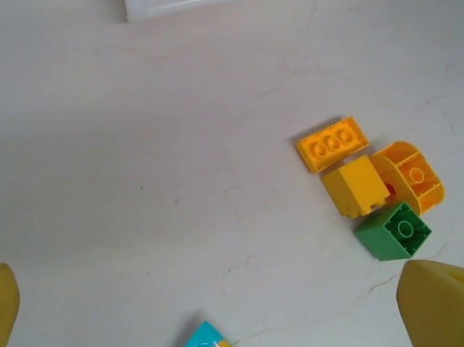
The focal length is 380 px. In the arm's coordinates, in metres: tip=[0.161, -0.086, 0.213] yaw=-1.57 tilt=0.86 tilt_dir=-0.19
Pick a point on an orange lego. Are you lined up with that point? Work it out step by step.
Orange lego: at (339, 141)
Where the gripper would land if lowered straight down: (146, 291)
Error right in the picture ≈ 0.163 m
Error up in the picture ≈ 0.123 m
Picture right, in the arm's axes = (cos(yaw), sin(yaw)) = (cos(-1.57), sin(-1.57)) = (0.001, -1.000)
Picture up, in the arm's axes = (-sin(yaw), cos(yaw)) = (1.000, 0.001)
Move = error right × picture right + error up × picture up = 0.163 × (0.001, -1.000) + 0.123 × (1.000, 0.001) = (0.123, -0.163) m
Goal = tip + move = (0.161, -0.086) + (0.123, -0.163) = (0.284, -0.249) m
Distance to move = √(0.123² + (-0.163)²) = 0.204 m
Lined up (within 0.02 m)? 0.204 ≥ 0.02, so no
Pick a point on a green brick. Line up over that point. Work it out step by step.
Green brick: at (392, 232)
Where the gripper would land if lowered straight down: (146, 291)
Error right in the picture ≈ 0.189 m
Error up in the picture ≈ 0.042 m
Picture right, in the arm's axes = (cos(yaw), sin(yaw)) = (cos(-1.57), sin(-1.57)) = (0.001, -1.000)
Picture up, in the arm's axes = (-sin(yaw), cos(yaw)) = (1.000, 0.001)
Move = error right × picture right + error up × picture up = 0.189 × (0.001, -1.000) + 0.042 × (1.000, 0.001) = (0.042, -0.189) m
Goal = tip + move = (0.161, -0.086) + (0.042, -0.189) = (0.203, -0.275) m
Distance to move = √(0.042² + (-0.189)²) = 0.194 m
Lined up already (within 0.02 m)? 0.194 ≥ 0.02, so no
